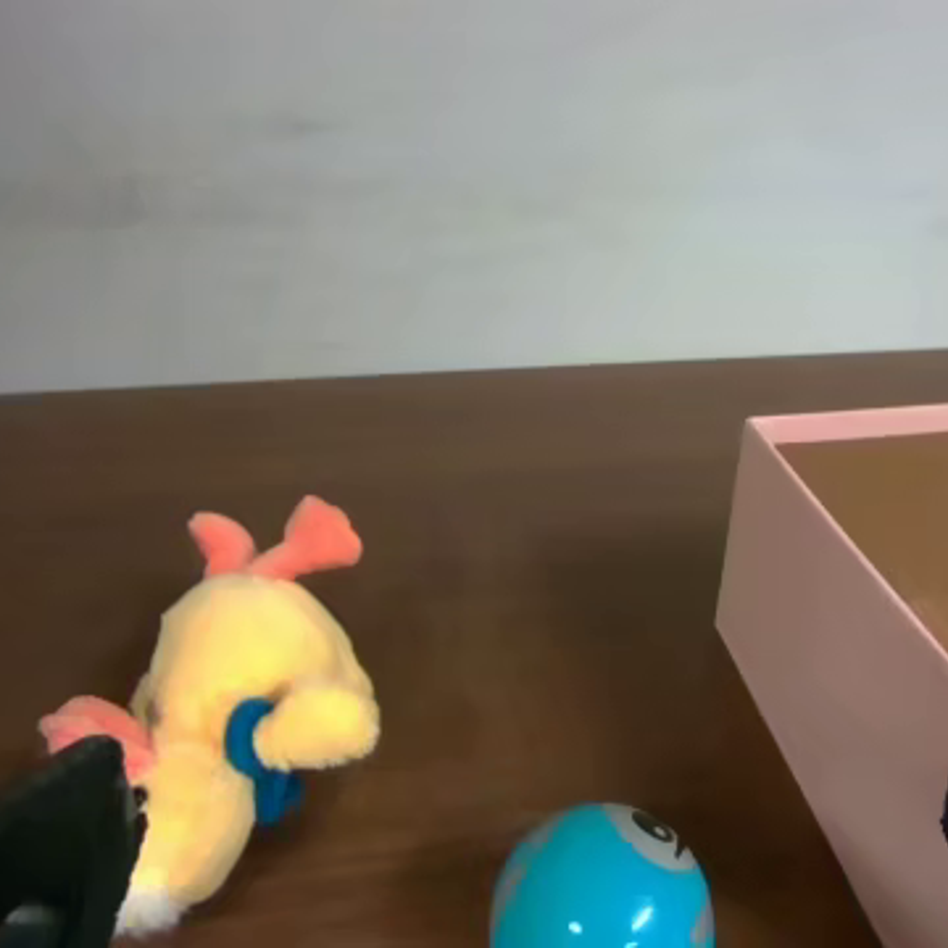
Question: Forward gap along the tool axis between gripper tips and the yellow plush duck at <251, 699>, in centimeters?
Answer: That'd be 14 cm.

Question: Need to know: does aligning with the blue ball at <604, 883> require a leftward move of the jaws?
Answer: No

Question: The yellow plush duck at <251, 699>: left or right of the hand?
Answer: Left, judging by the image.

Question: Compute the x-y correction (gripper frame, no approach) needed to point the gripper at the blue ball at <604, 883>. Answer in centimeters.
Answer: The sideways and vertical offset from the gripper's axis to the blue ball at <604, 883> is 1 cm to the right and 11 cm down.

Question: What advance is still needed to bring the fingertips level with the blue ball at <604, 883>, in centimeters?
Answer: 7 cm in the pointing direction.

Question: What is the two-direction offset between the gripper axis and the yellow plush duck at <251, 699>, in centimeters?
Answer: It's 9 cm to the left and 11 cm down.

